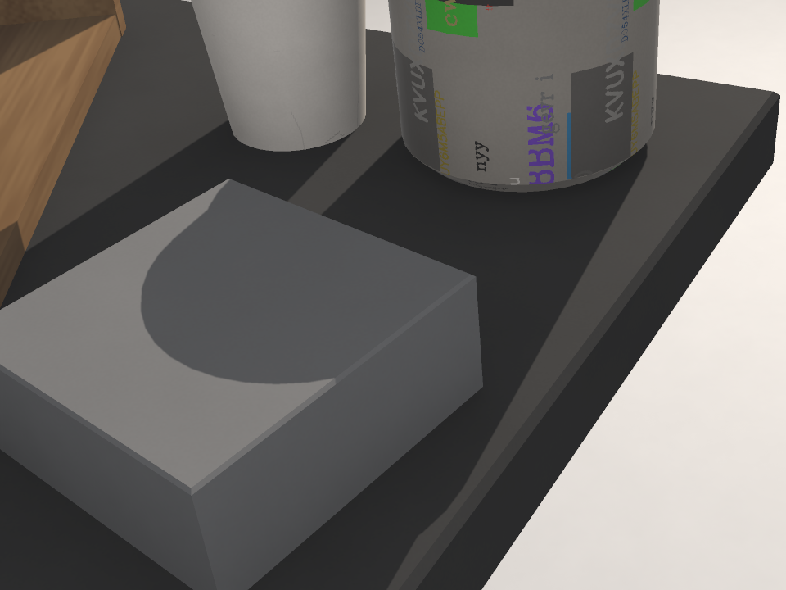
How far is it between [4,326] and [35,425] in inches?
0.99

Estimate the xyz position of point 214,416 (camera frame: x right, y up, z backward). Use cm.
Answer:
(-3.5, -2.4, -22.6)

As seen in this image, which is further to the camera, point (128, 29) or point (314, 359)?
point (128, 29)

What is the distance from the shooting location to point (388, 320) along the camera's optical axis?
24.6 cm

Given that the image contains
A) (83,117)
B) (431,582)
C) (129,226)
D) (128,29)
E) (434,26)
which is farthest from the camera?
(128,29)

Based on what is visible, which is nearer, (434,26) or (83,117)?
(434,26)

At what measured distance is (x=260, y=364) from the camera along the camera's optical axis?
0.238 m

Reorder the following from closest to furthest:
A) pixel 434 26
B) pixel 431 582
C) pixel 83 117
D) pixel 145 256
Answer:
pixel 431 582, pixel 145 256, pixel 434 26, pixel 83 117

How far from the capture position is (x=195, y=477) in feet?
0.695

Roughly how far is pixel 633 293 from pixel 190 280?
11.7cm

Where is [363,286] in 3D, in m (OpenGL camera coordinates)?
(-0.007, 0.002, -0.257)

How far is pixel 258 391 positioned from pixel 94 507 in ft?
0.162

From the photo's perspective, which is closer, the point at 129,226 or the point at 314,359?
the point at 314,359

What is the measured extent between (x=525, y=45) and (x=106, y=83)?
198 mm

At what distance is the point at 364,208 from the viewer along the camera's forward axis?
1.152 feet

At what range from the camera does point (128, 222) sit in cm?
35.8

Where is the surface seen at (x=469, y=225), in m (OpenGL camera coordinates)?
(0.022, 0.020, -0.337)

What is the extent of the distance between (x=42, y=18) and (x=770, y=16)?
237.0cm

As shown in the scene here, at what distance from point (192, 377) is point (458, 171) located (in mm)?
138

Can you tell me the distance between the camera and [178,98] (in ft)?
1.410

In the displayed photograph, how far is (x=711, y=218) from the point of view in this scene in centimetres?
35.4

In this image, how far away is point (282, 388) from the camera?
0.757ft

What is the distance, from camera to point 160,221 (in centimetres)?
29.0
